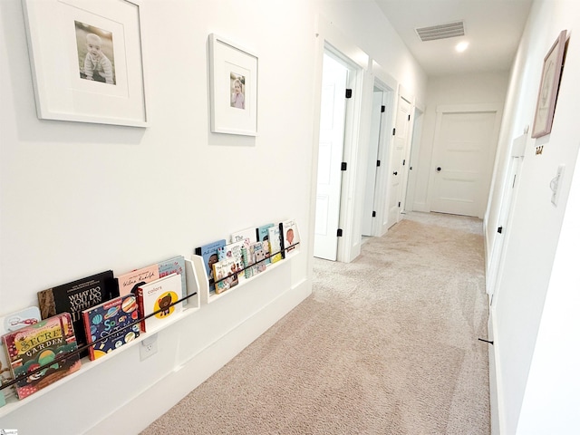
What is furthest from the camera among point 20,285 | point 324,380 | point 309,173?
point 309,173

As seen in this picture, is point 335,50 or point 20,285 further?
point 335,50

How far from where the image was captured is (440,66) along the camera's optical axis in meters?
5.22

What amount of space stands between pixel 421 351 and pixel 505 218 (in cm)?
132

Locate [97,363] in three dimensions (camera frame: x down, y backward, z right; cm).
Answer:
(48, -100, -63)

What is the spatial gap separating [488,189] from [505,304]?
4.74 m

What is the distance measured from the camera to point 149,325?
1.17 m

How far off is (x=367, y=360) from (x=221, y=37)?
1.82 m

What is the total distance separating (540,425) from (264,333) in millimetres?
1397

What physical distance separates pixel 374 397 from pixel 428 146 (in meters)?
5.82

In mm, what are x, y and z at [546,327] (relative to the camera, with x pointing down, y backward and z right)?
(328, -906, 762)

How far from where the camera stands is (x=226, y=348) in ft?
5.47

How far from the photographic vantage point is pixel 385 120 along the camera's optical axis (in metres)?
4.05

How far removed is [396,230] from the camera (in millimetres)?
4742

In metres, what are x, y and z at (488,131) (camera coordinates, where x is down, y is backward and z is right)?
(-1.60, -5.70, 3.71)

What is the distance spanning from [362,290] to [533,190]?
1.47 meters

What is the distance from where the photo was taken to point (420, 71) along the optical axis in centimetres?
521

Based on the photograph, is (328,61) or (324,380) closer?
(324,380)

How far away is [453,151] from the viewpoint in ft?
19.8

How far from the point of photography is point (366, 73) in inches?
117

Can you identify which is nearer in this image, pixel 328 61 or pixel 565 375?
pixel 565 375

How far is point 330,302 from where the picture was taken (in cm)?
240

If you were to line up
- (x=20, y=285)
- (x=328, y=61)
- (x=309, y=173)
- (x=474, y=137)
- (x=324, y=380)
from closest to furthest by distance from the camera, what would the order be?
(x=20, y=285), (x=324, y=380), (x=309, y=173), (x=328, y=61), (x=474, y=137)
